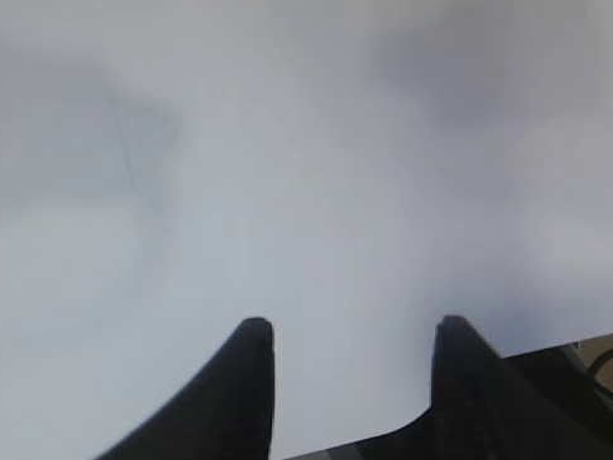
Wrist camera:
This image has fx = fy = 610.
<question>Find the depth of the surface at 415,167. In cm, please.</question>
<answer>Approx. 28 cm.</answer>
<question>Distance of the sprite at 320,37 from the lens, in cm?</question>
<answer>Sprite not found.</answer>
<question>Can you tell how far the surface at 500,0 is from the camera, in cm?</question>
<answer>Approx. 28 cm.</answer>
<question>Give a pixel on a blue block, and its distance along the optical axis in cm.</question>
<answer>No blue block in this image.</answer>
